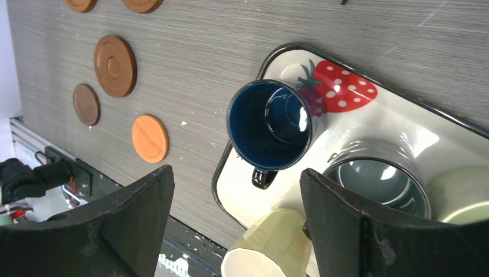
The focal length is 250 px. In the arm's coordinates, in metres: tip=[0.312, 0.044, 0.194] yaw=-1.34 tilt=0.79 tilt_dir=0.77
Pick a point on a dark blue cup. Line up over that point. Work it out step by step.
Dark blue cup: pixel (277, 107)
Spot straight below the gripper: (307, 127)
Gap right in the picture: about -0.036 m
Gap up in the picture: about 0.025 m
Picture right, in the arm's axes = (cos(yaw), sin(yaw)) = (cos(-1.34), sin(-1.34)) = (0.229, -0.973)
Picture up, in the arm's axes = (-sin(yaw), cos(yaw)) = (0.973, 0.229)
Move = gap right * picture right + gap up * picture up = -0.036 * (0.229, -0.973) + 0.025 * (0.973, 0.229) = (0.016, 0.041) m
Target = tip + move = (0.312, 0.044) + (0.016, 0.041) = (0.328, 0.085) m
Length of the move = sqrt(0.016^2 + 0.041^2) = 0.044 m
Lined up before moving (within 0.02 m)? 0.044 >= 0.02, so no
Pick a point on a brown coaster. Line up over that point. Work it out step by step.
Brown coaster: pixel (114, 59)
Spot straight below the gripper: (307, 127)
Gap right in the picture: about -0.350 m
Gap up in the picture: about 0.100 m
Picture right, in the arm's axes = (cos(yaw), sin(yaw)) = (cos(-1.34), sin(-1.34)) = (0.229, -0.973)
Picture up, in the arm's axes = (-sin(yaw), cos(yaw)) = (0.973, 0.229)
Move = gap right * picture right + gap up * picture up = -0.350 * (0.229, -0.973) + 0.100 * (0.973, 0.229) = (0.017, 0.363) m
Target = tip + move = (0.312, 0.044) + (0.017, 0.363) = (0.329, 0.407) m
Length of the move = sqrt(0.017^2 + 0.363^2) = 0.363 m
Lined up before moving (within 0.02 m)? 0.363 >= 0.02, so no
